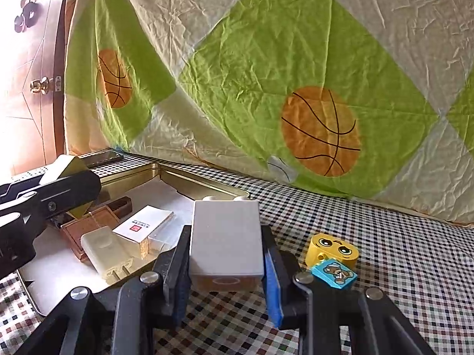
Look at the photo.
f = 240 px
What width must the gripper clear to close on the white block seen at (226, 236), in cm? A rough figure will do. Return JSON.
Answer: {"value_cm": 3}
